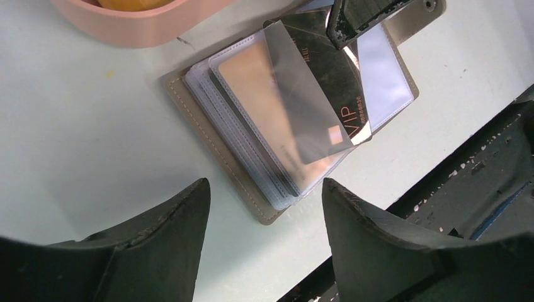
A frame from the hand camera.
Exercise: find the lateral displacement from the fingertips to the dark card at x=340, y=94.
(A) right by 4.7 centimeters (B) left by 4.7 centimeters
A
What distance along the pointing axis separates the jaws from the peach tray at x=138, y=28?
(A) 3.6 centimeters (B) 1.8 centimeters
A
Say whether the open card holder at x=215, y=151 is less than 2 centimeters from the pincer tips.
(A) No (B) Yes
A
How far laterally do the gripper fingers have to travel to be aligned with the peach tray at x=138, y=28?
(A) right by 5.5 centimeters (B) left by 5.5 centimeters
B
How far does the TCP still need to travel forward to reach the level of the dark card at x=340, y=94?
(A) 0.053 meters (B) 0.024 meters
A
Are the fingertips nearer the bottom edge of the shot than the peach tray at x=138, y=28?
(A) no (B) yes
B
